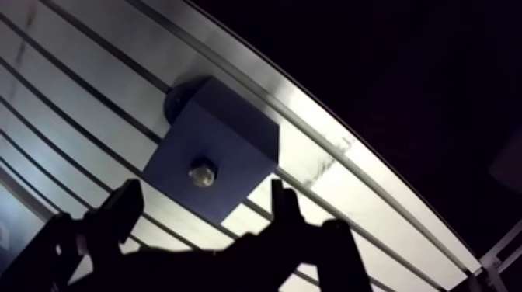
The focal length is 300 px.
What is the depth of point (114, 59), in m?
0.246
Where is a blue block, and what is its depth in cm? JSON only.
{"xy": [221, 131], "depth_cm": 19.6}
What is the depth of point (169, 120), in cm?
25.6
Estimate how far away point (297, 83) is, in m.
0.264
